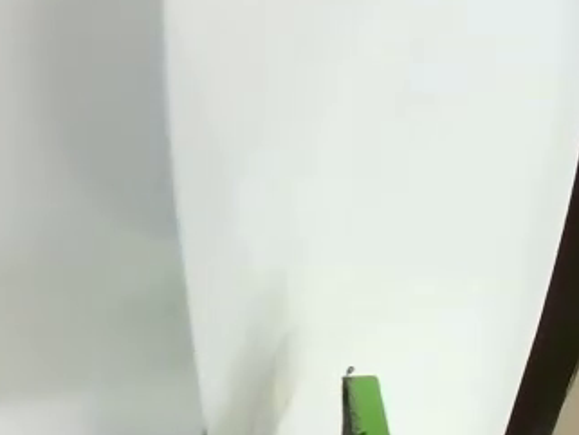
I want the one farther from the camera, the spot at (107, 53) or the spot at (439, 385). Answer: the spot at (439, 385)
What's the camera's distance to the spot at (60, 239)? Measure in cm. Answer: about 15.4cm
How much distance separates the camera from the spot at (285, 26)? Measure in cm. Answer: about 15.6cm
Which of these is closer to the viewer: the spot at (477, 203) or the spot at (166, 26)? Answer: the spot at (166, 26)
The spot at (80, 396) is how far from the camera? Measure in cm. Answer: about 17.4cm
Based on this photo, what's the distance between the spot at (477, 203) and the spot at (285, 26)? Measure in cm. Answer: about 9.9cm
